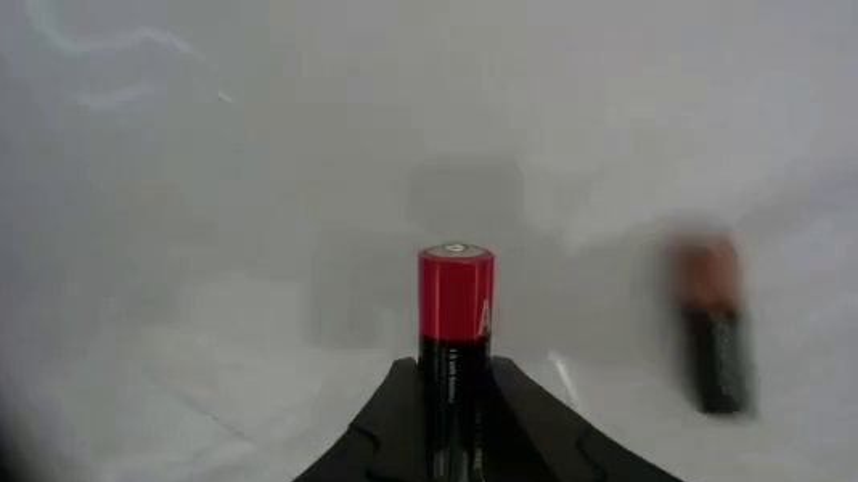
Seen from the wrist camera, is moving the red-ended battery at (x=457, y=264) toward the small copper-topped black cylindrical battery at (x=707, y=256) a move to the right or to the left?
A. left
B. right
Answer: B.
Against the red-ended battery at (x=457, y=264) as a reference, what is the depth of the small copper-topped black cylindrical battery at (x=707, y=256) relative to the camera? Choose farther or closer.
A. farther
B. closer
Answer: A.
